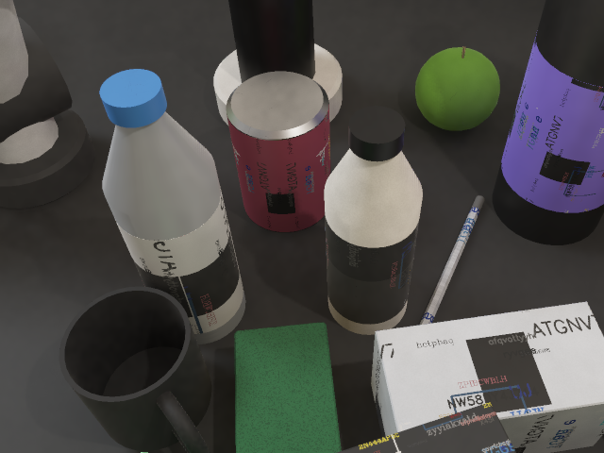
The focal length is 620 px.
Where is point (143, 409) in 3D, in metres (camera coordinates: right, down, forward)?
(-0.089, 0.103, 0.356)

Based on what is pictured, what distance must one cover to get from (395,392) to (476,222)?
0.693ft

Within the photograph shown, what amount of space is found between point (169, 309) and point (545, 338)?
22.8cm

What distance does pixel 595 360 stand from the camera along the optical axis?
34.4 centimetres

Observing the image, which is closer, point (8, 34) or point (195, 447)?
point (195, 447)

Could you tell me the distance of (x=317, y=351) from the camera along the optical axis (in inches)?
15.51

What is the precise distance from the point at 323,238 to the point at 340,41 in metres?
0.27

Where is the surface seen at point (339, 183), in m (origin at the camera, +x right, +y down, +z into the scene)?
(0.021, -0.025, 0.354)

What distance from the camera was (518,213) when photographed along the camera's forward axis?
1.575 feet

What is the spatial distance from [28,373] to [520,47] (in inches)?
21.84

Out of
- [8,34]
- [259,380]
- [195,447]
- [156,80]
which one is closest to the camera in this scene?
[156,80]

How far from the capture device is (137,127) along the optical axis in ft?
1.03

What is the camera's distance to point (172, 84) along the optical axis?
0.64m

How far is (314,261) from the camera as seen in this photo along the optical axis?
0.49 meters

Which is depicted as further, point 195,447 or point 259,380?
point 259,380

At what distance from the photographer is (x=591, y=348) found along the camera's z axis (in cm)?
34.9

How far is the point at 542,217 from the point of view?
46.6cm
